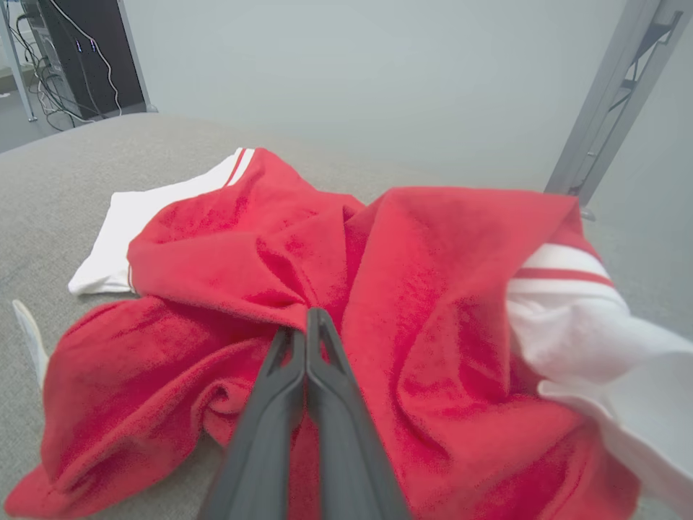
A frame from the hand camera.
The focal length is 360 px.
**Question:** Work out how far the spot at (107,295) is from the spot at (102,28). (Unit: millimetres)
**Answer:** 1923

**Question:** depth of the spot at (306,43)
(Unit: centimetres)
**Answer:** 67.3

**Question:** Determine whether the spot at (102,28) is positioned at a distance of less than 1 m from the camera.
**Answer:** Nope

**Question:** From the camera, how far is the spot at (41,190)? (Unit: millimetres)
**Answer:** 310

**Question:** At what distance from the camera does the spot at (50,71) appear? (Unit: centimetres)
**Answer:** 148.9

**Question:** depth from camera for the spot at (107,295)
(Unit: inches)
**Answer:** 8.1

